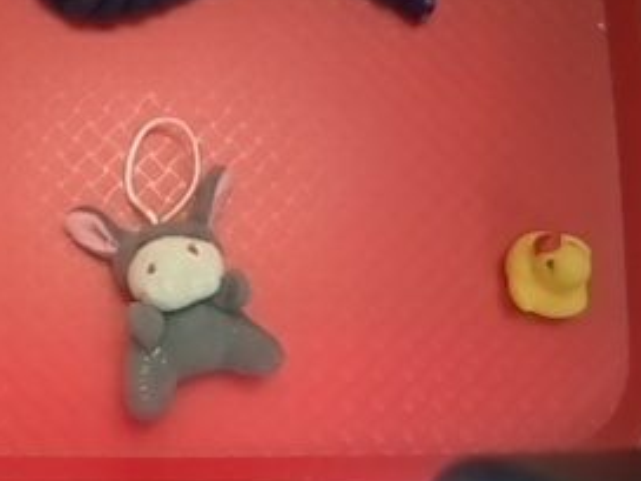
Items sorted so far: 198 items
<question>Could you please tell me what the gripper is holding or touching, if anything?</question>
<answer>Nothing that can be seen.</answer>
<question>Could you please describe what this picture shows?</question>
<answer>A grey plush animal with a white loop and a small yellow rubber duck lie on a red textured surface, with some dark objects partly visible at the edges.</answer>
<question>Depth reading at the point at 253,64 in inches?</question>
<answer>12.1</answer>
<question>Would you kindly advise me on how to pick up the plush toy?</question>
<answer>Grasp it gently around its soft body, or lift it by the loop on its head.</answer>
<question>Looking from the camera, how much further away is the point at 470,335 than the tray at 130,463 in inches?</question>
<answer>1.7</answer>
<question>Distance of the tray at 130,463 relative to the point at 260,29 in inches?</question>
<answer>6.8</answer>
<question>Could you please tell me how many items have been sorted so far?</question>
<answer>198 items.</answer>
